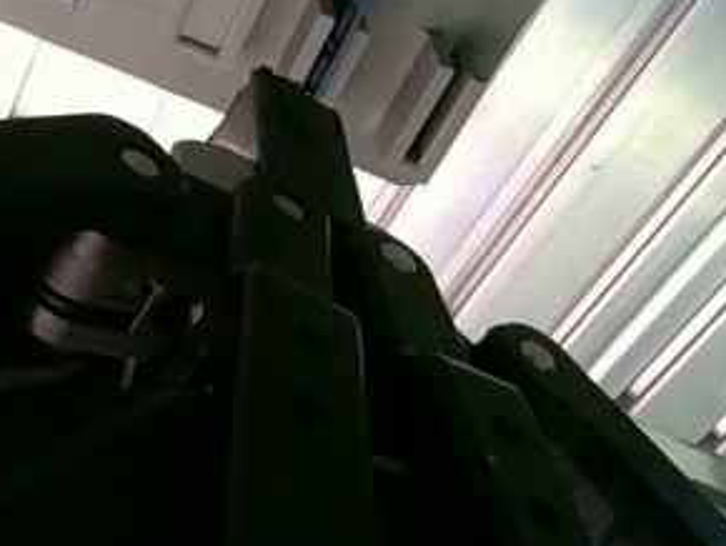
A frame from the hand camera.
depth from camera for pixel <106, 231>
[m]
0.105 m
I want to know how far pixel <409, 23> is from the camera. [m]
0.285 m
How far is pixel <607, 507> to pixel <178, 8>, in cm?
20.7 cm
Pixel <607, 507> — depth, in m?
0.112 m
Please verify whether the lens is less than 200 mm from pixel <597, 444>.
yes
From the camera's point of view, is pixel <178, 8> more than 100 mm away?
yes
